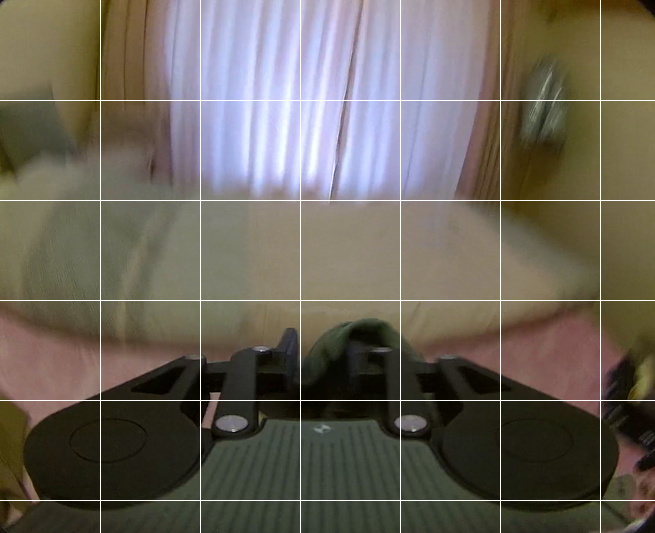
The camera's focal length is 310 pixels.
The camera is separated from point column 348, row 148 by 1.48 metres.
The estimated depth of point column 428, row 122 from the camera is 1.44 metres.
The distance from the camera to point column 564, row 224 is 1.44 metres.
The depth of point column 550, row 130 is 1.26 metres.
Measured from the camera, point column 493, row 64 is 1.26 metres away.
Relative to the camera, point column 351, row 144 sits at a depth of 1.47 metres.
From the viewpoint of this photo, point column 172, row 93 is 1.18 metres away.
